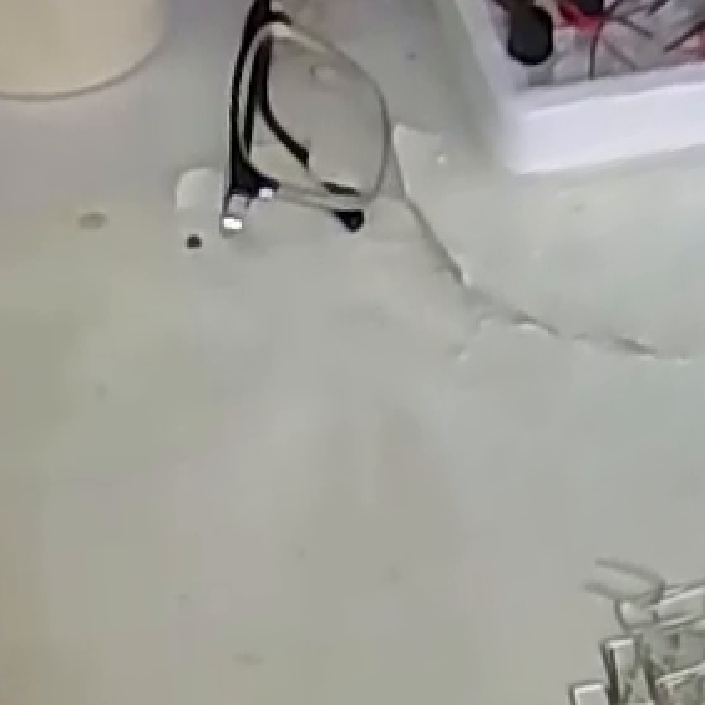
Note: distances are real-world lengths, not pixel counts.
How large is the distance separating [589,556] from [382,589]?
0.045 metres

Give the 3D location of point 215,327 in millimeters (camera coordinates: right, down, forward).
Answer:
(-33, -6, 378)

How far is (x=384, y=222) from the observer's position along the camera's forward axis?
0.393m

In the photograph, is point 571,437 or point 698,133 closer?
point 571,437

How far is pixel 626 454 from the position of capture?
34.3cm

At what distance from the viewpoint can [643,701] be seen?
0.305m

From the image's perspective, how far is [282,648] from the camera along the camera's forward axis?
315 mm

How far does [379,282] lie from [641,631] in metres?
0.113

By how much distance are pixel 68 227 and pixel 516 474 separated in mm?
136

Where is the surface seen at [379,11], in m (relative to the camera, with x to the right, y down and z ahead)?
(0.008, -0.093, 0.437)

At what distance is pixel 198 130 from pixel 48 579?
0.504 feet

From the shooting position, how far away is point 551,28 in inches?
16.28

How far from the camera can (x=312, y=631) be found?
31.8 centimetres

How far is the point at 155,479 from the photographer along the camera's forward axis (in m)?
0.351

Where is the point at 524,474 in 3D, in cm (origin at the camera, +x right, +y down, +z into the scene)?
(3.8, 2.7, 34.1)

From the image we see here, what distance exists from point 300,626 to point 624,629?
2.67 inches

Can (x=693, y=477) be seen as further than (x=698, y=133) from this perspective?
No

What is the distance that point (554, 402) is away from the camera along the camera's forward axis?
35.5cm

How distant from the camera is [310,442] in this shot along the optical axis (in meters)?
0.352

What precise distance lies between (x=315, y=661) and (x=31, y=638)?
0.059 metres
